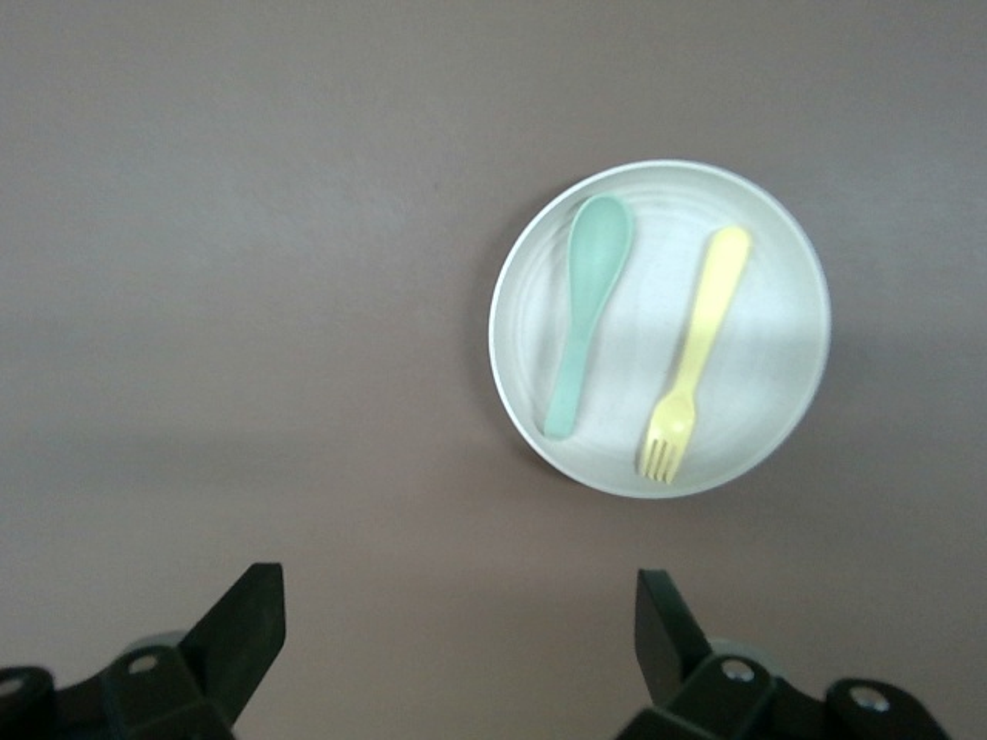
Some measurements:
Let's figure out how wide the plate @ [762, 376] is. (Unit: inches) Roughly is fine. Roughly 8 in.
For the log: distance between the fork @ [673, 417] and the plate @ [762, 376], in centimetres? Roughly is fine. It's about 6 cm.
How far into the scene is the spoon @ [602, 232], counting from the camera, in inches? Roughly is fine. That's 14 in.
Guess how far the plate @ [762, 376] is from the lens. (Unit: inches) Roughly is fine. 15 in from the camera.
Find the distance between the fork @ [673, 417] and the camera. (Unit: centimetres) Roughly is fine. Roughly 38 cm.
